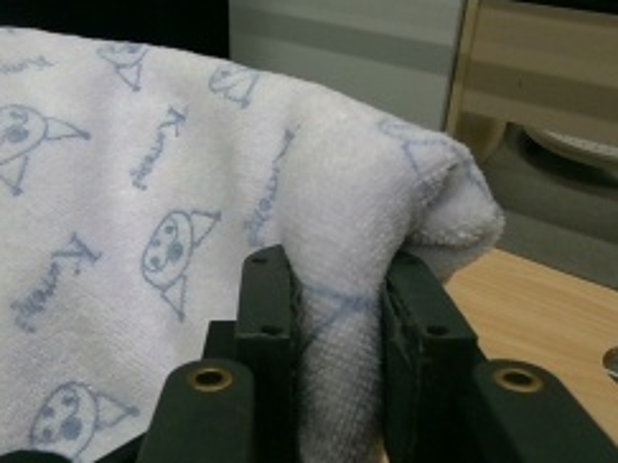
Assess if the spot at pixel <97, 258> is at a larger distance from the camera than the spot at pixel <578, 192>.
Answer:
No.
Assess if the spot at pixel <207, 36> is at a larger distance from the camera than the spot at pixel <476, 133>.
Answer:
No.
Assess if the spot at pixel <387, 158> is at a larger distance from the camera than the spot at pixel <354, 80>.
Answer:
No.
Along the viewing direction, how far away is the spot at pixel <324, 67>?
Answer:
Roughly 1.6 metres from the viewpoint.
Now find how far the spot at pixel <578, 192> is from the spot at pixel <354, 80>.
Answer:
~0.8 metres
